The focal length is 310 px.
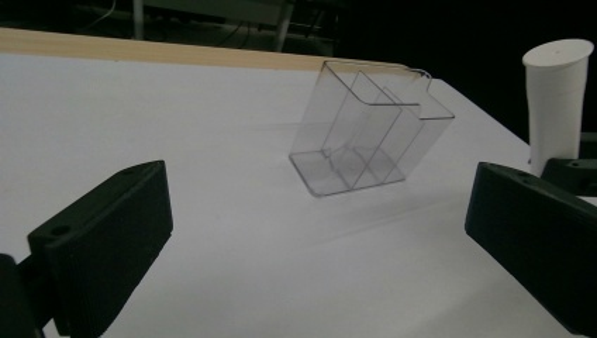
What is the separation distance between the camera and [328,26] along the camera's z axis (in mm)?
2427

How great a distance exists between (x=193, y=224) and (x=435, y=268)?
203 mm

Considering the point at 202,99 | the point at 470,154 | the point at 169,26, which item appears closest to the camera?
the point at 202,99

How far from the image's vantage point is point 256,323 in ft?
0.61

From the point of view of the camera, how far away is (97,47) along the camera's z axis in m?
0.38

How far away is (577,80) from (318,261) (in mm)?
189

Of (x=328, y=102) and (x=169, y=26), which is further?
(x=169, y=26)

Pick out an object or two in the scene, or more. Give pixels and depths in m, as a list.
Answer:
- organizer [366, 133]: 0.235 m
- white tube [556, 99]: 0.167 m

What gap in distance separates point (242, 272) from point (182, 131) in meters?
0.15

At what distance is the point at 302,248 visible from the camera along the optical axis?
0.23 m

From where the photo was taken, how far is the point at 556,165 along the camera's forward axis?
18.1 centimetres

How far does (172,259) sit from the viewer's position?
0.648 feet

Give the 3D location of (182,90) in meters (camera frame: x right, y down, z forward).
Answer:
(-0.128, -0.086, 0.336)

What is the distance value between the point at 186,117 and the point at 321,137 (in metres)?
0.14

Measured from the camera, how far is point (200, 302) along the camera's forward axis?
0.603 feet

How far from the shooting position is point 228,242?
219 mm

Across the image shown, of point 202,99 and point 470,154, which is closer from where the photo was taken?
point 202,99

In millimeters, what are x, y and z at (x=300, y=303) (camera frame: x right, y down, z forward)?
(1, 89, 202)
